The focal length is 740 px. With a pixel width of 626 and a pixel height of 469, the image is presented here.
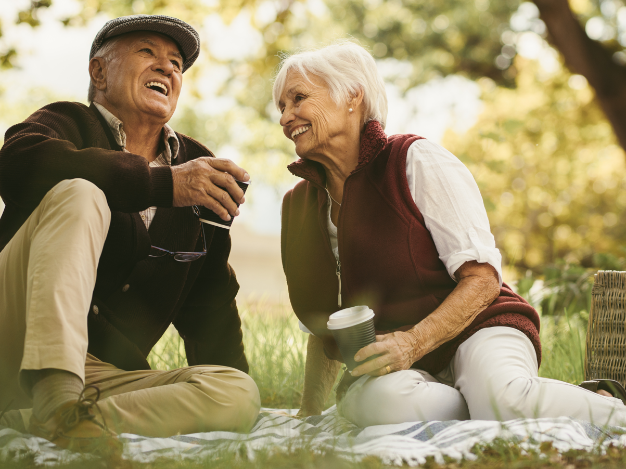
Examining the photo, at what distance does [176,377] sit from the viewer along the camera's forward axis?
270 cm

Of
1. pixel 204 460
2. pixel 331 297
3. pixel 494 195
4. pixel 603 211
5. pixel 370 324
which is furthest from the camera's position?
pixel 603 211

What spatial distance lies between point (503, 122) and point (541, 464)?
3.18 m

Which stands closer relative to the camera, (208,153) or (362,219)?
(362,219)

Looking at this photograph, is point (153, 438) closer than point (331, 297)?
Yes

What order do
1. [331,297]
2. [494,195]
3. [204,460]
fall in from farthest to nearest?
[494,195], [331,297], [204,460]

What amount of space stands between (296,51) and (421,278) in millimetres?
1156

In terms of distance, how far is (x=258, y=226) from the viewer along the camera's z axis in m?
29.2

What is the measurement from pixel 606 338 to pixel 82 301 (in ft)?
6.90

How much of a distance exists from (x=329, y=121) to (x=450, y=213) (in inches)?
24.0

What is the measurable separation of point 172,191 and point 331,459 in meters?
1.18

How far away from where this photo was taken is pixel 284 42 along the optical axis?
432 inches

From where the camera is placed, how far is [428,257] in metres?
2.74

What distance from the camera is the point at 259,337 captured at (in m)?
4.65

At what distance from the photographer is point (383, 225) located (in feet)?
9.06

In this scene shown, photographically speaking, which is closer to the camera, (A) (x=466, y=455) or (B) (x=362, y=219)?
(A) (x=466, y=455)

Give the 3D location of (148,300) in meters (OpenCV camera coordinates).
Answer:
(-0.66, 0.26, 3.05)

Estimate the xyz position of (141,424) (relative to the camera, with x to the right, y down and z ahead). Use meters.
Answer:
(-0.56, 0.62, 2.48)

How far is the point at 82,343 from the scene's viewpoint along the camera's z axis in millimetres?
2326

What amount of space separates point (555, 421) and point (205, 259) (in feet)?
5.31

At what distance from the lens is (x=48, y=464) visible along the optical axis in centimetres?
202

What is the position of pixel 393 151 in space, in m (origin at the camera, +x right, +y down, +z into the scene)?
(0.31, -0.33, 2.87)

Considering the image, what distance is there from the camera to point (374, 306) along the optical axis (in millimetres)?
2801
